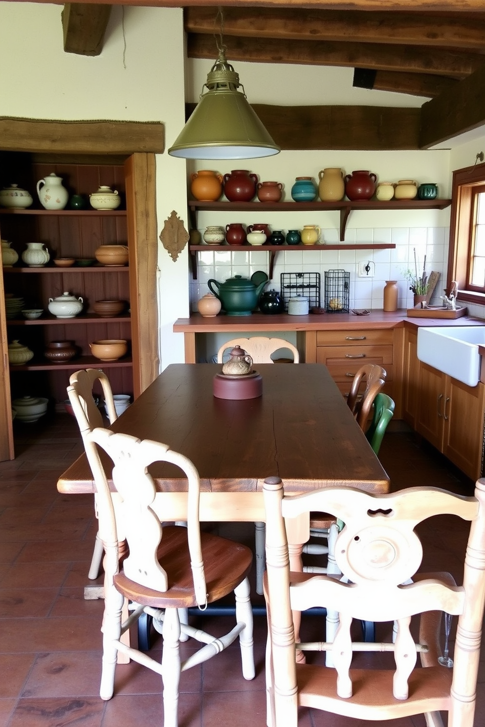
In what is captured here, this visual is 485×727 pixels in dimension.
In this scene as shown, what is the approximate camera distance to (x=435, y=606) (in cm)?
125

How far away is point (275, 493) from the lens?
46.1 inches

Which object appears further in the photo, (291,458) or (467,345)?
(467,345)

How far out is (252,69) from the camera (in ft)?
15.3

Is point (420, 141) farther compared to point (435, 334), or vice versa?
point (420, 141)

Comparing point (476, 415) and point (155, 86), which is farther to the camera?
point (155, 86)

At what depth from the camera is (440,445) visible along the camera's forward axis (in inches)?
148

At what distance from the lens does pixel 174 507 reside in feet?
5.91

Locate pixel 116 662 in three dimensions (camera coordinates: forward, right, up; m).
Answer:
(2.07, -0.42, -0.99)

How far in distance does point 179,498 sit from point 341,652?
663 mm

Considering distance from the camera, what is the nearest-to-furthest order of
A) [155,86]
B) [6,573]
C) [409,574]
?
1. [409,574]
2. [6,573]
3. [155,86]

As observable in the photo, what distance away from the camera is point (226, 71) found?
235cm

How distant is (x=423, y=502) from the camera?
1.16 meters

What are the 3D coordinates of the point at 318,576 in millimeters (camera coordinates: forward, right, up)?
(1283, 155, -437)

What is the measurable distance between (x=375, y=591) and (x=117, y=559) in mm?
876

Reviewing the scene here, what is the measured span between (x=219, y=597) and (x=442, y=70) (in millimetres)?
3839

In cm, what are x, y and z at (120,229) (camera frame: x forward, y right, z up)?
(514, -100, 110)

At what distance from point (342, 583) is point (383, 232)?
4.10m

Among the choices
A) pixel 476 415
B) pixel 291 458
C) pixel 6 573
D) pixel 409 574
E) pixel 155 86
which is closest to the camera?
pixel 409 574

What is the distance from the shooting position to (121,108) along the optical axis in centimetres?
424

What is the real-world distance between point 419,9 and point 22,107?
8.87 feet

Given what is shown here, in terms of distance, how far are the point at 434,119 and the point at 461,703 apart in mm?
4147

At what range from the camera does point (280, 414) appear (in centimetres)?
233
